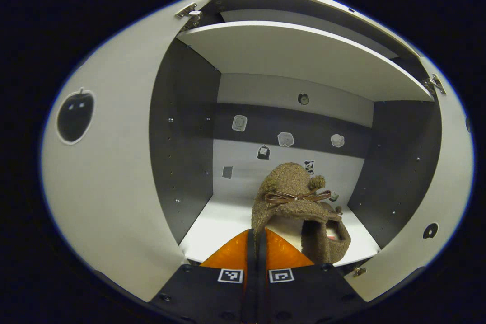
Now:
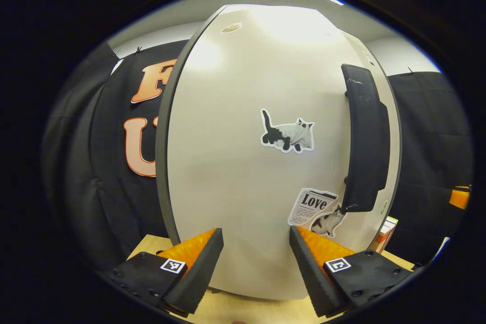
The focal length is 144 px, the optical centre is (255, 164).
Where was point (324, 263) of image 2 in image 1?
on the gripper
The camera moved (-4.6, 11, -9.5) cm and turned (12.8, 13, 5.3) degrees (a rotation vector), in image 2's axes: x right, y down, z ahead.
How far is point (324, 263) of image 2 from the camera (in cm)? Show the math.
Match in image 1: it moves with the camera, so can't triangulate
Depth by eye ~ 6.4 cm
